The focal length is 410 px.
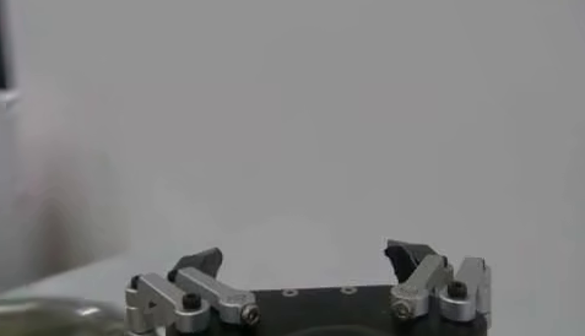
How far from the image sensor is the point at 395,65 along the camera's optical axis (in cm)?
43.4

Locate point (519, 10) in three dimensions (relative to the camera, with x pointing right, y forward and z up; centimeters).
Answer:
(20.2, 35.8, 14.0)

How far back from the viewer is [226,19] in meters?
0.594

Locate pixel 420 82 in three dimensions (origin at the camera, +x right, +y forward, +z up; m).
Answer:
(0.133, 0.421, 0.089)

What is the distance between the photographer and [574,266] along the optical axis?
1.173 ft

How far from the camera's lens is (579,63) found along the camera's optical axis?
1.103 ft

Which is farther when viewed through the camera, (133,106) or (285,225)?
(133,106)

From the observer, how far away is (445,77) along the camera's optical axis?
40.5 centimetres

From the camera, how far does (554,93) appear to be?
350 mm

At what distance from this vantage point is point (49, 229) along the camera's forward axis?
113.0 centimetres

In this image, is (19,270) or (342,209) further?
(19,270)

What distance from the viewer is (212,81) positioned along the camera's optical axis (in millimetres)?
634

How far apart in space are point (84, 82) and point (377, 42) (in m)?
0.725

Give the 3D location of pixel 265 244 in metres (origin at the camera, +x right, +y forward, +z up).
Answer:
(-0.040, 0.600, -0.113)

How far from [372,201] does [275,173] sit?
15.2 cm

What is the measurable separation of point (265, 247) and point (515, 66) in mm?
397

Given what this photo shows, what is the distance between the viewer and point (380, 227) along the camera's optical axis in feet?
1.540

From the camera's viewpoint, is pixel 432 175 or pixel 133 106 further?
pixel 133 106

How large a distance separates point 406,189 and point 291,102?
186 mm

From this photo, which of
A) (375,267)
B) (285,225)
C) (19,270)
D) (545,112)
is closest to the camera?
(545,112)

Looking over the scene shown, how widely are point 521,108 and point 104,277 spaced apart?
2.555 ft

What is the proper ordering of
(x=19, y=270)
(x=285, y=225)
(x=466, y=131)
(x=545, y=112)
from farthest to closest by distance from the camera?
1. (x=19, y=270)
2. (x=285, y=225)
3. (x=466, y=131)
4. (x=545, y=112)

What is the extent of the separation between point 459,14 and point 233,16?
322 millimetres
